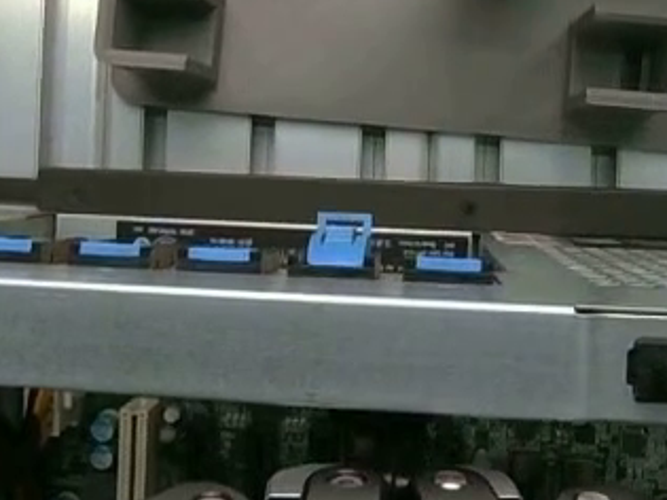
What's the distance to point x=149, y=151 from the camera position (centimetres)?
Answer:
roughly 30.2 centimetres
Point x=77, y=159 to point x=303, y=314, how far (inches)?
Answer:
roughly 7.9 inches
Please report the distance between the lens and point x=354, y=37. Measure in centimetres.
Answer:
roughly 28.8 centimetres
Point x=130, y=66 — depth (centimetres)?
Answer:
roughly 26.2 centimetres
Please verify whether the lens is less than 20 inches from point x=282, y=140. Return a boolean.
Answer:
true
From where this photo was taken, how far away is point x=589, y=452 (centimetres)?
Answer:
roughly 27.6 centimetres
